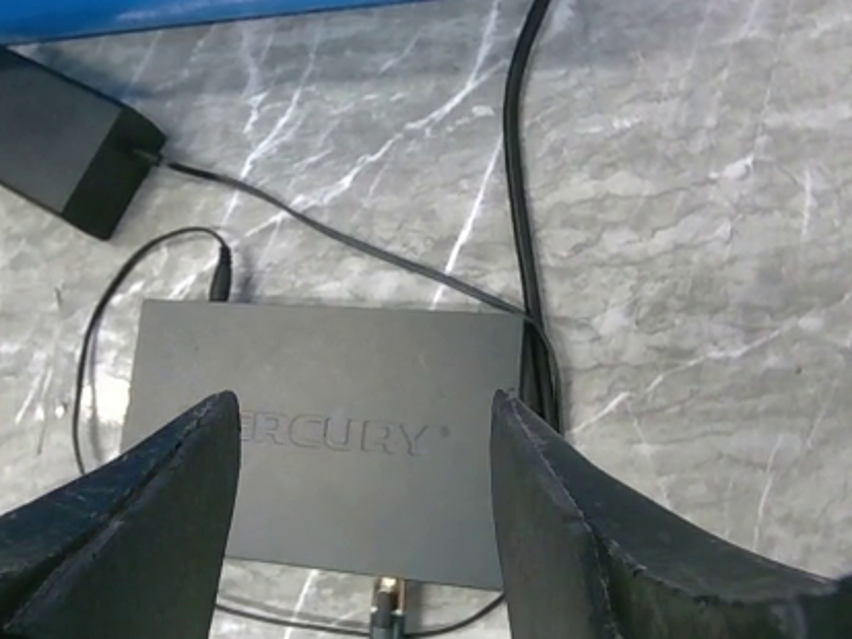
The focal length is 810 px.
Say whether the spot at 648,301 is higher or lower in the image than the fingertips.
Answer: higher
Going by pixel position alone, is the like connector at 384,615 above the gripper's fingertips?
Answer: no
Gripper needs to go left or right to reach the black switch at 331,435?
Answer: left
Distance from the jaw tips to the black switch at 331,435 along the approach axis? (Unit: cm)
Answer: 8
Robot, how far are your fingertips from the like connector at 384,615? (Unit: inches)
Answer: 7
